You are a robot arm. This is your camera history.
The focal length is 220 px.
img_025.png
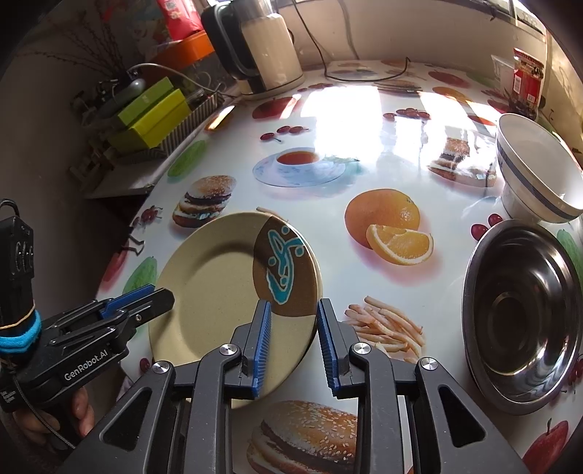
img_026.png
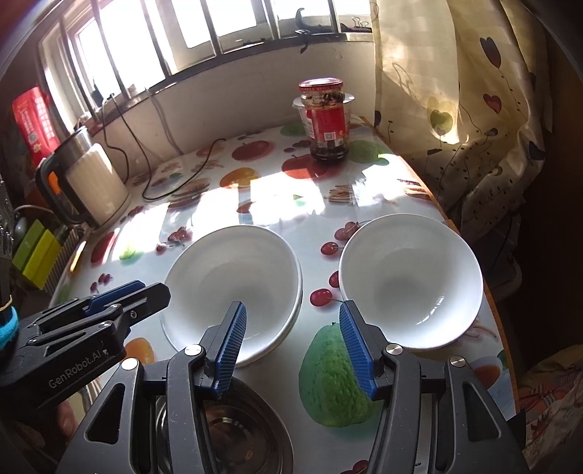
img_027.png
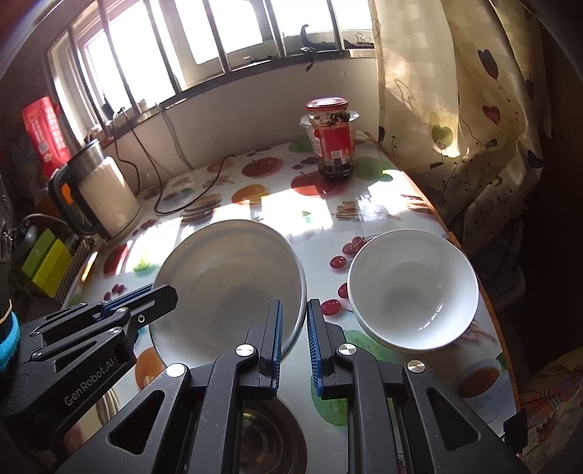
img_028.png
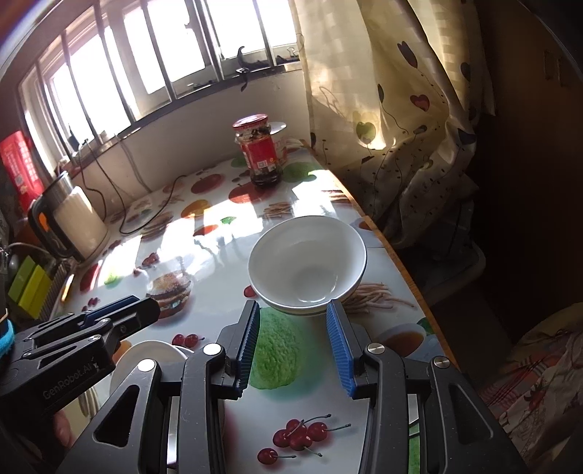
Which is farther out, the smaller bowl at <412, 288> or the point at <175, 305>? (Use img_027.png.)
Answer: the smaller bowl at <412, 288>
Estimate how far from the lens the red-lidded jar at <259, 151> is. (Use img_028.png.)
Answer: 37.2 cm
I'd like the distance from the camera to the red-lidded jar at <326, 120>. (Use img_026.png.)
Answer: 28.8 cm
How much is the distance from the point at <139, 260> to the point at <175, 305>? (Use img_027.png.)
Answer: 28.5 cm
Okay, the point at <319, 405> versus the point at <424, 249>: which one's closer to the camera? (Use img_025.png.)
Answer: the point at <319, 405>
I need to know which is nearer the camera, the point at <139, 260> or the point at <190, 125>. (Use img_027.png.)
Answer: the point at <139, 260>
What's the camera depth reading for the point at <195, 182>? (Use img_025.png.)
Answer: 29.3 cm
